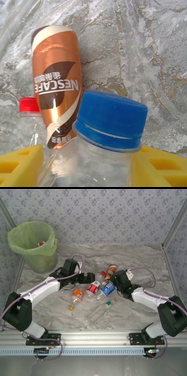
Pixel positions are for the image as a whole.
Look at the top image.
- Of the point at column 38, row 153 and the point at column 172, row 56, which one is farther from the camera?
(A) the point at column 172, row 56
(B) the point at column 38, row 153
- A
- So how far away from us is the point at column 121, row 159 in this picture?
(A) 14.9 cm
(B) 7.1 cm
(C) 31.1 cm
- B
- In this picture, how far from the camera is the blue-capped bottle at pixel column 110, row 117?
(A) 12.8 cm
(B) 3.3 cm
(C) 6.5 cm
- C
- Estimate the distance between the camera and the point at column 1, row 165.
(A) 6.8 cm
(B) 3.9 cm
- A
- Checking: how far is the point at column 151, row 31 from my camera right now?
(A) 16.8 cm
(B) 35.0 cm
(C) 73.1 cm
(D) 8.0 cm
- A
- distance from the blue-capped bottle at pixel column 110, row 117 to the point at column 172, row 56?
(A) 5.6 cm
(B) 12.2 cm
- B
